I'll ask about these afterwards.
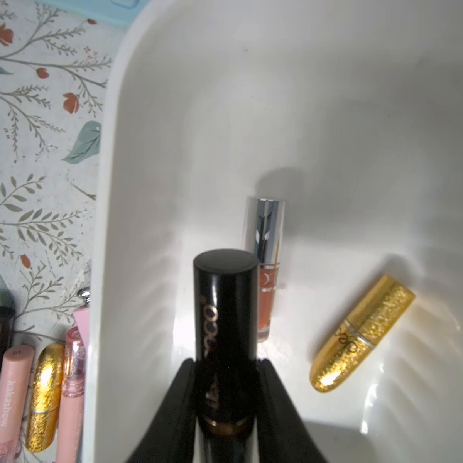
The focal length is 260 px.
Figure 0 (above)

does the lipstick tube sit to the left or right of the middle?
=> left
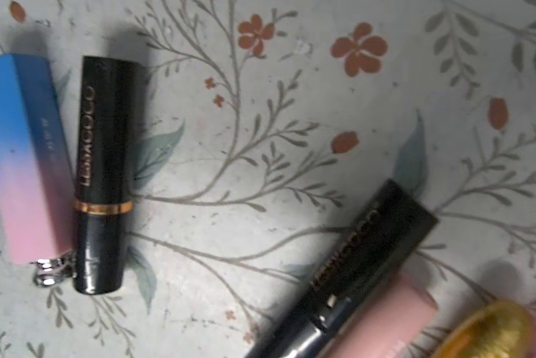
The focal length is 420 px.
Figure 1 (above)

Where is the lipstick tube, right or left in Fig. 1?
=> right
